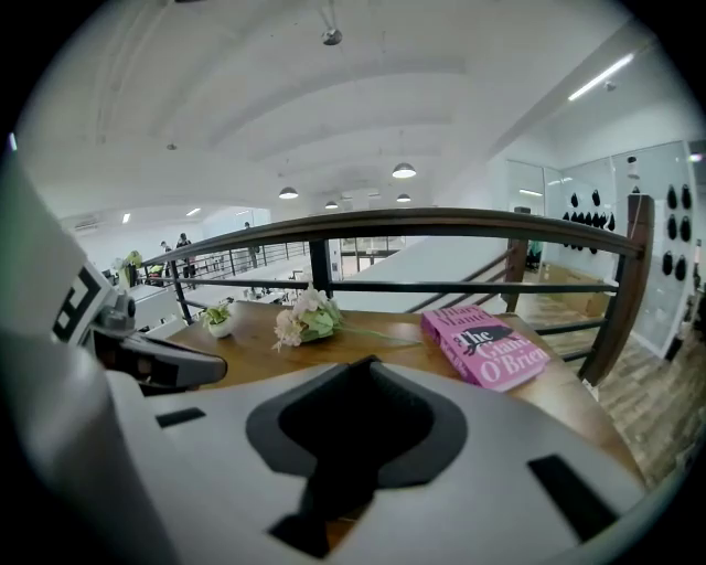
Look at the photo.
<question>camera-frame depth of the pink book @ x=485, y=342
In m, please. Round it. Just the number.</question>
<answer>0.25</answer>
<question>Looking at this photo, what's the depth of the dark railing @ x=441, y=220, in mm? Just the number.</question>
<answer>413</answer>
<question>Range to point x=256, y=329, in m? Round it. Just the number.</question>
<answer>0.40</answer>
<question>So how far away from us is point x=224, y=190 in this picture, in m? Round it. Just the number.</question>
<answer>3.16</answer>
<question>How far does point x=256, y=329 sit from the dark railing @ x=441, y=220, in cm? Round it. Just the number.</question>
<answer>59</answer>
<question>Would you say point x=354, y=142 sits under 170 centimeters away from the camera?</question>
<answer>Nope</answer>
